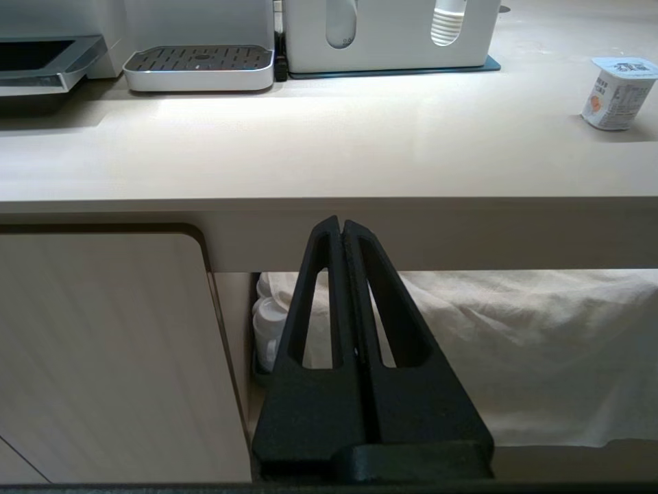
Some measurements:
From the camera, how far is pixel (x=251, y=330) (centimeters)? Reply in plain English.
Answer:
Pixel (x=251, y=330) sits about 75.3 cm away.
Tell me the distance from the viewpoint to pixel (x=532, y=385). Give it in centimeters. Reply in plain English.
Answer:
Looks like 76.9 cm.
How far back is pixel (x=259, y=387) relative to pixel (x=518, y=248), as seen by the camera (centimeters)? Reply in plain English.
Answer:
Roughly 32.2 cm.
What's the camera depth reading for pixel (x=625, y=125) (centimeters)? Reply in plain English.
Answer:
Approximately 50.6 cm.
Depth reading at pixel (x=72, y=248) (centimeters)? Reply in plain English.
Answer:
42.0 cm, roughly.
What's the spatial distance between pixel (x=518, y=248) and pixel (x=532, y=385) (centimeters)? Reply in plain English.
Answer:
Estimated: 42.0 cm.
